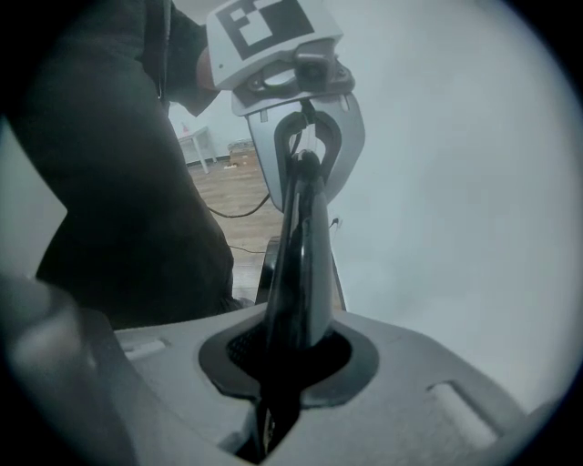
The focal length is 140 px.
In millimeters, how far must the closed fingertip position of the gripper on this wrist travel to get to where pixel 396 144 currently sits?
551

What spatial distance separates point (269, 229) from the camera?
1.428 m

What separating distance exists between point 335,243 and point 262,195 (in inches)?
51.22

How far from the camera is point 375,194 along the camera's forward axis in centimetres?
49.4

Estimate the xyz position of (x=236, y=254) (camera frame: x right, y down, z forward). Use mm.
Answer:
(-516, 189, 1219)

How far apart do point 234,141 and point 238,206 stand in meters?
1.957

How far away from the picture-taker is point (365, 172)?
547 millimetres

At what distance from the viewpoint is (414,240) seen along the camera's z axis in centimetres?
31.9

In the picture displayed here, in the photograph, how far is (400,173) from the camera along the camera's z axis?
13.87 inches

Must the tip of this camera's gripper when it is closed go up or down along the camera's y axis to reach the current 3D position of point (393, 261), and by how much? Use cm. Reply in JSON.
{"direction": "down", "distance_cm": 4.1}

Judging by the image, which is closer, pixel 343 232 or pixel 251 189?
pixel 343 232

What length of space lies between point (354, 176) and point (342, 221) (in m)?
0.295

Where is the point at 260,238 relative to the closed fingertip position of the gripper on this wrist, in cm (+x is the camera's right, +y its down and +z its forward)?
(-31.1, -0.5, 124.1)

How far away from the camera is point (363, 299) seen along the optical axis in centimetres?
57.8

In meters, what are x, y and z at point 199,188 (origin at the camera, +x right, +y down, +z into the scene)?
(-1.558, -0.769, 2.015)

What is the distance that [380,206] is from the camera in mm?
474

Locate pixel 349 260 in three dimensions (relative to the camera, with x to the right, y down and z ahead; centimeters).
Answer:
(33.0, 15.4, 74.8)

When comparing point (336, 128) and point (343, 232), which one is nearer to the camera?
point (336, 128)

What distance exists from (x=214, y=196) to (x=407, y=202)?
7.199ft

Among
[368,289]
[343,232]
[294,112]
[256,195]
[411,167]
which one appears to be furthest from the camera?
[256,195]

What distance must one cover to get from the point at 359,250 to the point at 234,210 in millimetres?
1512

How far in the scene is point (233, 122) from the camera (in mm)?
2298

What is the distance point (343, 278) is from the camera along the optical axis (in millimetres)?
810

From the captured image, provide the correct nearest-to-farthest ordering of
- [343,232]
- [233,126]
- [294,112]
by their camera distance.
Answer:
1. [294,112]
2. [343,232]
3. [233,126]

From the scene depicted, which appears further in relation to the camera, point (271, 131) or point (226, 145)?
point (226, 145)

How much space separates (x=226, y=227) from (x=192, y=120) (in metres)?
2.975

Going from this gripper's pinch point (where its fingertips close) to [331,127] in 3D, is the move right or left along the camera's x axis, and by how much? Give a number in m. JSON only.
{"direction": "right", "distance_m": 0.040}
